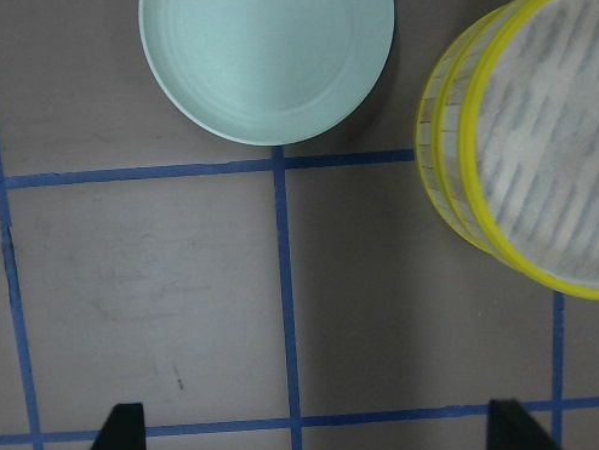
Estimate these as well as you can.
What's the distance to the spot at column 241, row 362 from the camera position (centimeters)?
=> Roughly 50.9 centimeters from the viewpoint.
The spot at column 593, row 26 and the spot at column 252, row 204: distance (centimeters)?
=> ~28.4 centimeters
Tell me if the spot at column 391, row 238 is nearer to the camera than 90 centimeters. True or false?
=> true
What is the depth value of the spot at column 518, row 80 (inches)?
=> Looks like 15.3 inches.
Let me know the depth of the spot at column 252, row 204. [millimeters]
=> Roughly 484 millimeters from the viewpoint.
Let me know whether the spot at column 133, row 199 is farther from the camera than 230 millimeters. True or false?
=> true
